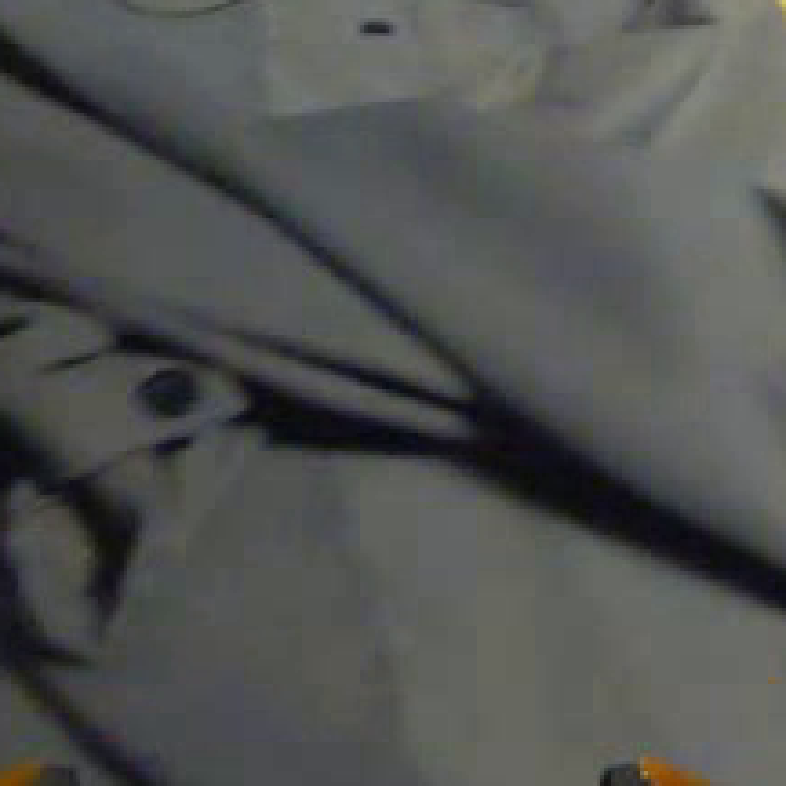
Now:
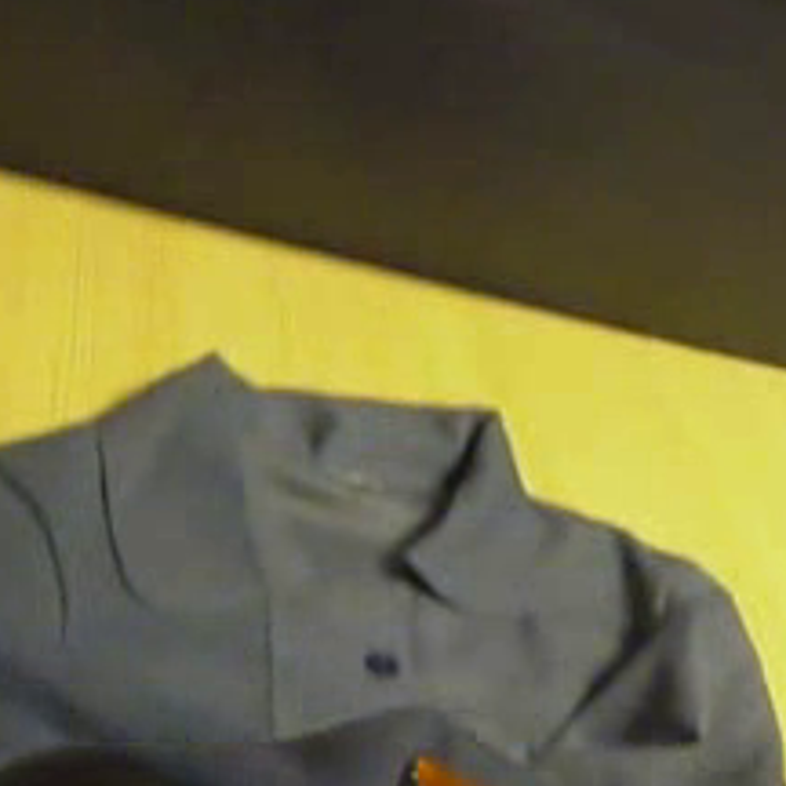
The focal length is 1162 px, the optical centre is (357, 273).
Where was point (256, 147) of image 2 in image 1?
out of view
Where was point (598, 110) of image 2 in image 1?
out of view
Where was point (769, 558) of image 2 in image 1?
out of view
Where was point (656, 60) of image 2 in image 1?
out of view
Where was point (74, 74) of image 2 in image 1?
out of view
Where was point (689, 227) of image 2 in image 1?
out of view
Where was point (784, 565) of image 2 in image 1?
out of view
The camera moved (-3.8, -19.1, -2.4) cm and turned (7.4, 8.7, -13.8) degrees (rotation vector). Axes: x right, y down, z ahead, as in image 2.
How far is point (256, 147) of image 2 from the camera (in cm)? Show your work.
Match in image 1: out of view, so can't triangulate
Depth ~ 59.6 cm
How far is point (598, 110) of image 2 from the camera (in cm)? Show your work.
Match in image 1: out of view, so can't triangulate
Depth ~ 59.3 cm
